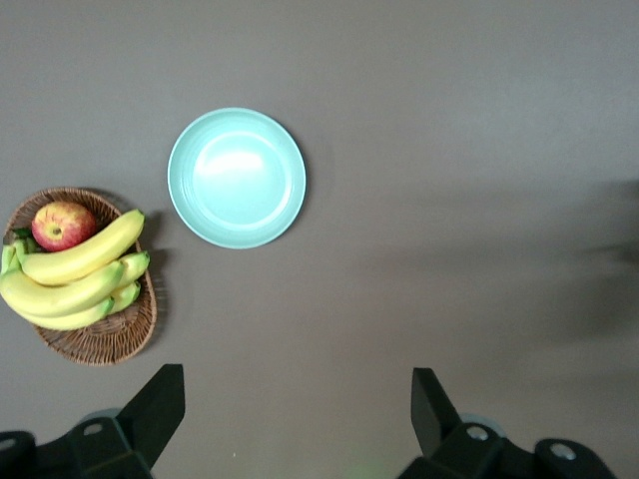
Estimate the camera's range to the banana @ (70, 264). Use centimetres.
51.1
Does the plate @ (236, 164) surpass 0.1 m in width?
Yes
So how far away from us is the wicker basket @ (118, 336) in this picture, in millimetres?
614
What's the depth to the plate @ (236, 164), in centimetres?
56.7
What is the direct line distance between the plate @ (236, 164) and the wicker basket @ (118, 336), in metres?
0.336
